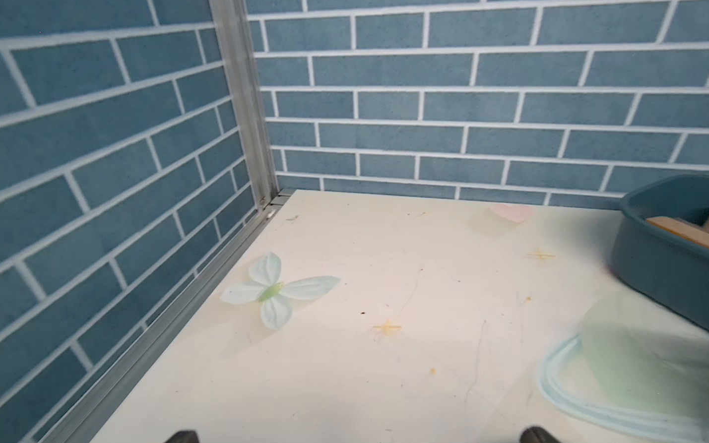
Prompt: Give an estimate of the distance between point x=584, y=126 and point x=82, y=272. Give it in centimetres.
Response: about 56.7 centimetres

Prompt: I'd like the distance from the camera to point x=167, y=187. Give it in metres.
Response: about 0.400 metres

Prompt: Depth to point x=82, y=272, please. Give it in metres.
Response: about 0.312 metres

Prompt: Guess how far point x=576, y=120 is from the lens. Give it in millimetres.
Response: about 414 millimetres

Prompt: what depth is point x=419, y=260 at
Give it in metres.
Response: about 0.357 metres

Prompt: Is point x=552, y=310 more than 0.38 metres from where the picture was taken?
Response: nope

